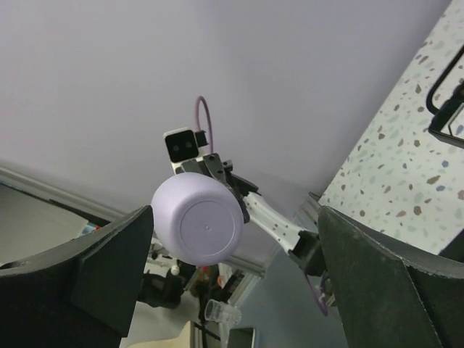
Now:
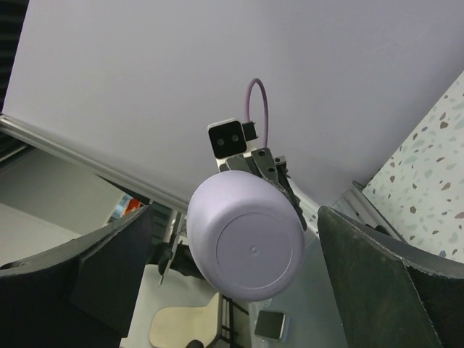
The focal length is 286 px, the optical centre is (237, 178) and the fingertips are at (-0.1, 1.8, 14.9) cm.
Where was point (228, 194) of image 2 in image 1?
[186, 188]
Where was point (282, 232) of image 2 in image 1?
[227, 214]
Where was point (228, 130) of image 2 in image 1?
[182, 137]
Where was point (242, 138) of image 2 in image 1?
[195, 144]
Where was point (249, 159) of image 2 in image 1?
[201, 163]
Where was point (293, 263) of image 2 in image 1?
[235, 236]
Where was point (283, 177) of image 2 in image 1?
[229, 177]
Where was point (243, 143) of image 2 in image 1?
[196, 149]
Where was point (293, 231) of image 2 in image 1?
[235, 213]
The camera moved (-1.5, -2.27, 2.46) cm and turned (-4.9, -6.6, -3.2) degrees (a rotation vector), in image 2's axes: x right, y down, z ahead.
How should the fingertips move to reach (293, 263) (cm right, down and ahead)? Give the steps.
Match in image 1: (235, 236)
Lens distortion: small
Corrected for the turn = (235, 236) rotated by (4.9, 6.6, 3.2) degrees = (265, 212)
Disparity in y = 212 - 263 = -51 px
Pixels from centre = 212 - 178 = 34 px
Depth = (focal length · move down - pixels from centre · move ahead) / disparity = (286 · (-2.27) - 34 · 2.46) / (-51) = (-649.22 - 83.64) / (-51) = -732.86 / (-51) = 14.4 cm
Right of the camera = (x - centre x) · depth / focal length = (293 - 237) · 14.4 / 286 = 2.8 cm
Down from the camera = (y - centre y) · depth / focal length = (263 - 178) · 14.4 / 286 = 4.3 cm
Offset = (right, down, depth) - fingertips = (2.8, 4.3, 14.4) - (-0.1, 1.8, 14.9) = (2.9, 2.5, -0.5) cm
Would closing now pinch that exact spot? maybe
